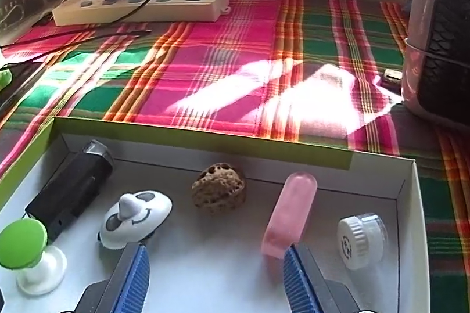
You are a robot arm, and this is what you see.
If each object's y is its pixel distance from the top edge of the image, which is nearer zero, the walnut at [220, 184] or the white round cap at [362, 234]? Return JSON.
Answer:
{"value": "the walnut"}
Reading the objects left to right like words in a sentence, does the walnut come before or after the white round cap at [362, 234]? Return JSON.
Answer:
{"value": "before"}
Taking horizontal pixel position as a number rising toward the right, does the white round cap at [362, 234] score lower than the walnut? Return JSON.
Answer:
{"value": "no"}
